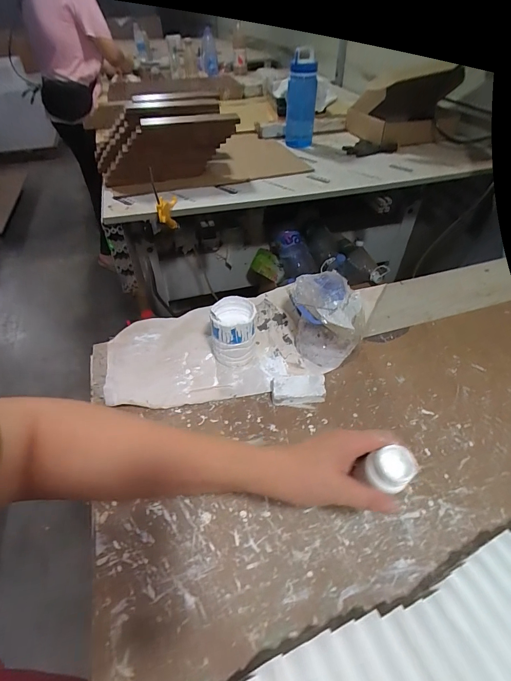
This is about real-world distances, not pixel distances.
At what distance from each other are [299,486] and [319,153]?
1215 mm

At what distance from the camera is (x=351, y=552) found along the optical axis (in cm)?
36.1

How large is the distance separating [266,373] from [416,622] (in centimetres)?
31.9

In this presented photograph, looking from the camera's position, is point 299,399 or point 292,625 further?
point 299,399

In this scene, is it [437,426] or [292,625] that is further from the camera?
[437,426]

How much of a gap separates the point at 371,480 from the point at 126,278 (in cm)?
109.2

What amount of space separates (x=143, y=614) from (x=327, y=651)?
16.6 cm

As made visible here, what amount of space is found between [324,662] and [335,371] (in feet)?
1.102

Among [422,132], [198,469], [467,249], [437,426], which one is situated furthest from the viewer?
[467,249]

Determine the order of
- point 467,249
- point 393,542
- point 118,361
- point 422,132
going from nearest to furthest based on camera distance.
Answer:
point 393,542, point 118,361, point 422,132, point 467,249

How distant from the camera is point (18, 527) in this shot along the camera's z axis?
48.34 inches

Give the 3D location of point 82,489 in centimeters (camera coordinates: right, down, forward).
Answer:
(-14.0, 12.1, 28.4)

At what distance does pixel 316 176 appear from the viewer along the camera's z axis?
1.110m

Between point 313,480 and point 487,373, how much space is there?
0.382 meters

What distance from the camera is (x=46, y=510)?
4.232 feet

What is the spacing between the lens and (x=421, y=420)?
0.472m

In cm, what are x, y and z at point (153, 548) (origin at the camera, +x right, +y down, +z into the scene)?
(-10.5, 21.4, 36.3)

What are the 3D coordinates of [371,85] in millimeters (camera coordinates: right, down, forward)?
(372, -820, 1135)

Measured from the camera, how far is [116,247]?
110.9 centimetres

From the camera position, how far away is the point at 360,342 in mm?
570

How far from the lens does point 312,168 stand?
1116 mm

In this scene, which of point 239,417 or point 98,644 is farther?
point 239,417

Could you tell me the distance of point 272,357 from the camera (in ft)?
1.795
